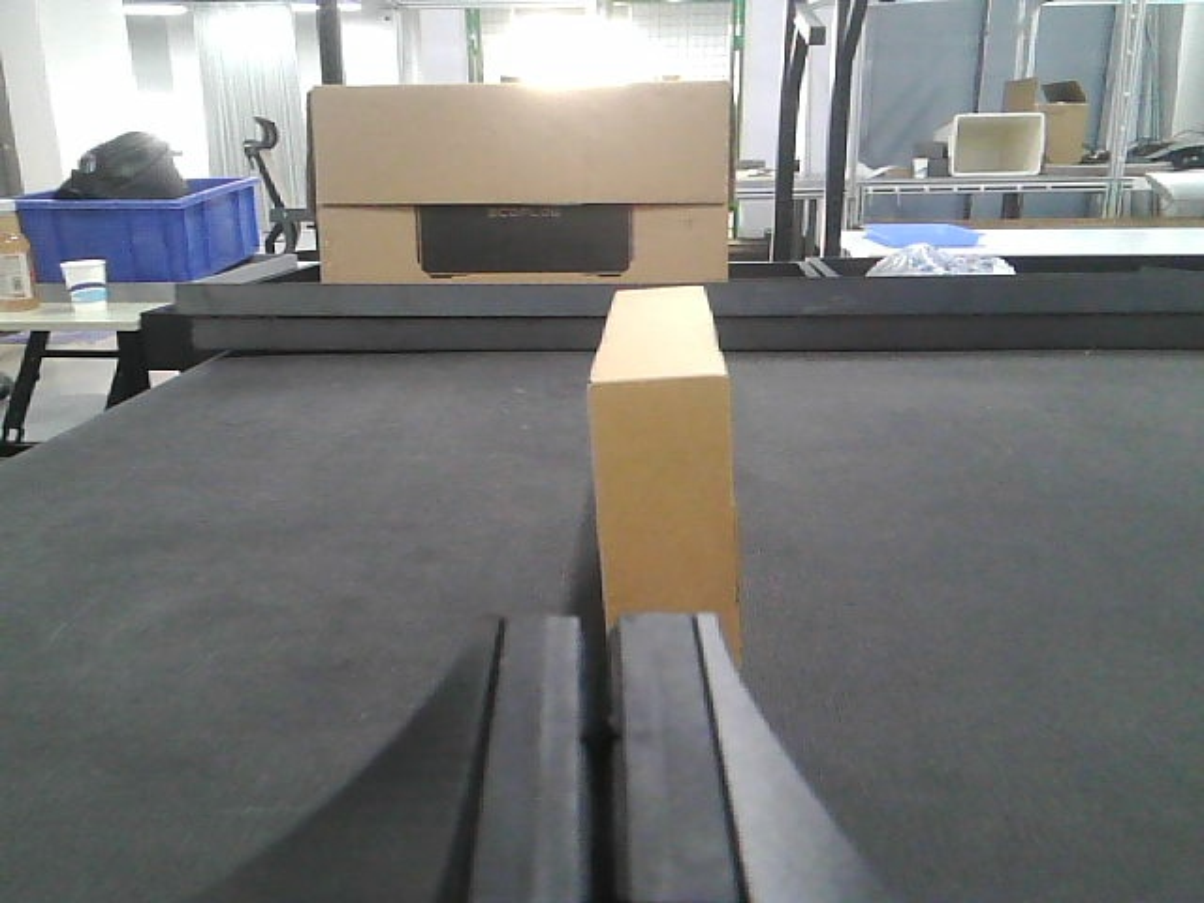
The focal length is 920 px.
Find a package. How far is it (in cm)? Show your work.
Pixel: (659, 471)
Edges: (593, 477), (732, 469)
Apparent size = √((732 - 593)² + (477 - 469)²) = 139 px
Real size ≈ 5.4 cm
Distance from the camera = focal length × real size / apparent size = 920 × 5.4 / 139 = 35.7 cm
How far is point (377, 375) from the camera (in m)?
0.98
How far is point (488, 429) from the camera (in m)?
0.79
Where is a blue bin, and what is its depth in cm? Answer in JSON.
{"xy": [142, 226], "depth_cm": 176.5}
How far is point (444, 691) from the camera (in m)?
0.10
